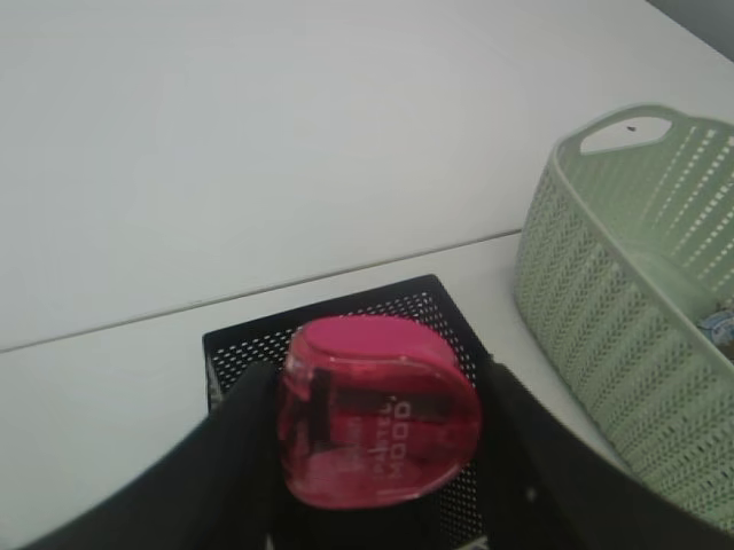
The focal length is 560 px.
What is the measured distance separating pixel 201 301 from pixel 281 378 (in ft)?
0.598

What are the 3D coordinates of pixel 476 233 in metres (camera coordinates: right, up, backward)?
(0.067, 0.014, -0.347)

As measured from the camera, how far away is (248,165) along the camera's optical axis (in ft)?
1.155

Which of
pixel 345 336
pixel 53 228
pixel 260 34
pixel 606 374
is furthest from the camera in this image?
pixel 260 34

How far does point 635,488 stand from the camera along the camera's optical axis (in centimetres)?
7.5

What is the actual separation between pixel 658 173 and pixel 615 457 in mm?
168

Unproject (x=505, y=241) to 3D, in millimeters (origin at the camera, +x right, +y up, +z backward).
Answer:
(84, 9, -346)

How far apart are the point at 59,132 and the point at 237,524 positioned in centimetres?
33.2

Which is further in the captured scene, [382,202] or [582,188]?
[382,202]

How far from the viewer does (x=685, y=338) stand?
202mm

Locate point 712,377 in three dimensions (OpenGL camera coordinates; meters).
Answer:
(0.119, -0.042, -0.196)

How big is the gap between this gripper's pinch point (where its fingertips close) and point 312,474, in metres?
0.021

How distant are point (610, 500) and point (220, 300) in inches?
9.18

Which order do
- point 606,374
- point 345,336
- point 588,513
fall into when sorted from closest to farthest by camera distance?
point 588,513 → point 345,336 → point 606,374

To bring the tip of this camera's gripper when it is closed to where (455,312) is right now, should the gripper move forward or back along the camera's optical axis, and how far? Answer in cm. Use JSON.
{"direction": "forward", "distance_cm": 4.3}

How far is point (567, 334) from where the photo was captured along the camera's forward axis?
26.3cm

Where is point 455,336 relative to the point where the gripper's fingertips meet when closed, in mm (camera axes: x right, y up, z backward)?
(23, 8, -42)

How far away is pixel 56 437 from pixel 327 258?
0.492ft

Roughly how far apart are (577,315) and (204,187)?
0.708 feet

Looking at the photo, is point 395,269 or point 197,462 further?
point 395,269

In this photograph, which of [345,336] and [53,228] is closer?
[345,336]

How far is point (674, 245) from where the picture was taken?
352 mm

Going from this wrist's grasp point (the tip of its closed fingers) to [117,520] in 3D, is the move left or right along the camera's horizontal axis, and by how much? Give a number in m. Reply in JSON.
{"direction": "left", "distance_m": 0.031}

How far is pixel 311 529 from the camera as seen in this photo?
12.5 centimetres

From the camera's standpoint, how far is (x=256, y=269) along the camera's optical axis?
0.297 m

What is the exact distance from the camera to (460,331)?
16.1 centimetres

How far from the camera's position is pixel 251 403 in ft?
0.321
